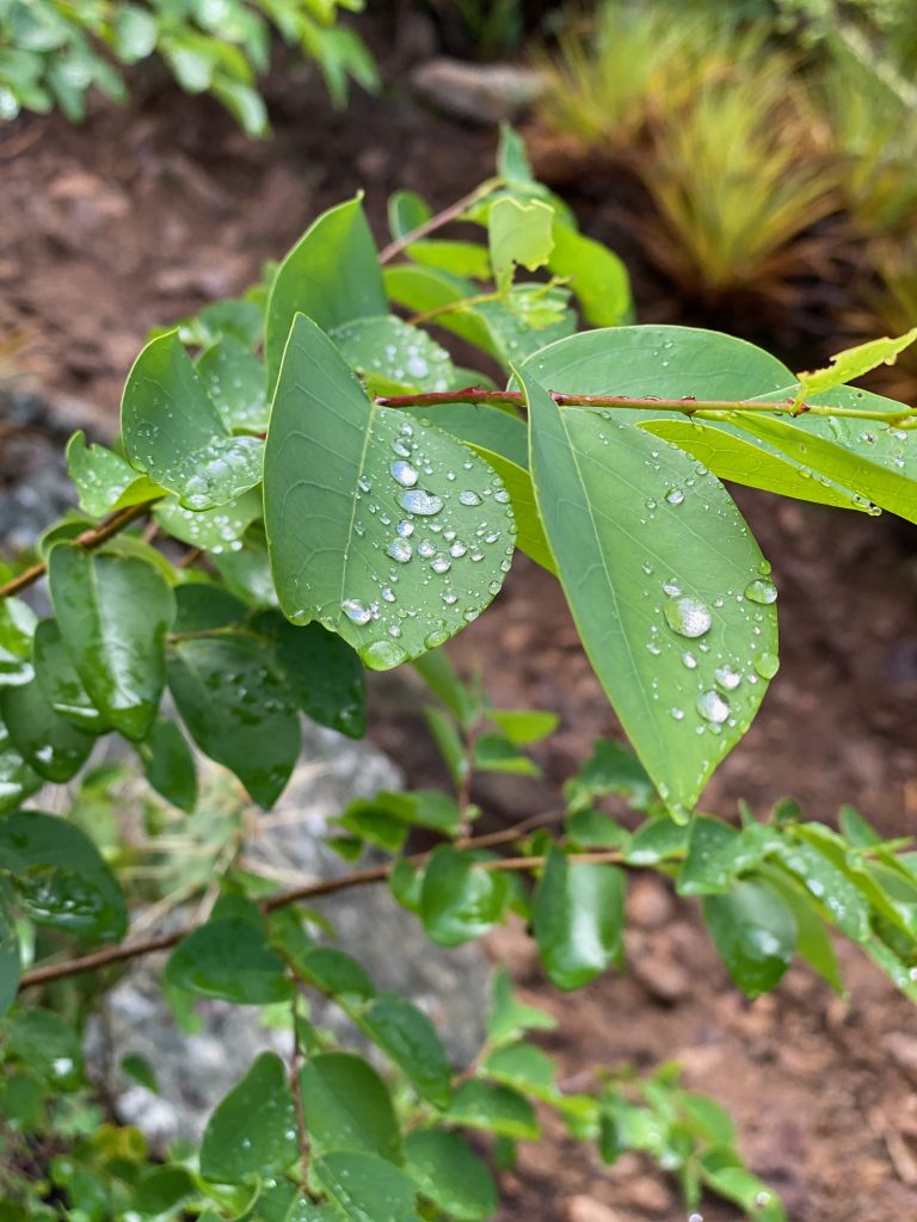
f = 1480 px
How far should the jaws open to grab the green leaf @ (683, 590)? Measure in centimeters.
3
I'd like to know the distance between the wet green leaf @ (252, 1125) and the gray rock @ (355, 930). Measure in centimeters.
37
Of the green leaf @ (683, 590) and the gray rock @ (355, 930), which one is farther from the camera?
gray rock
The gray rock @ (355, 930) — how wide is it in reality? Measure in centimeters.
18
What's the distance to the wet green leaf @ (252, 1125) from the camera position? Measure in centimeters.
30
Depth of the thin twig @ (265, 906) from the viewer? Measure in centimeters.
38
